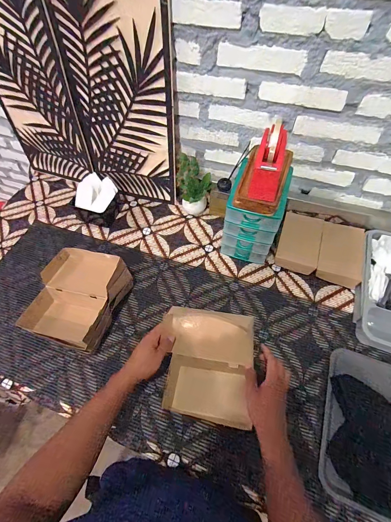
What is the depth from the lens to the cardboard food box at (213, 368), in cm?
55.9
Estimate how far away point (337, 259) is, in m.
0.72
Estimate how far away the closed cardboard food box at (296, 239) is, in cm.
77.7
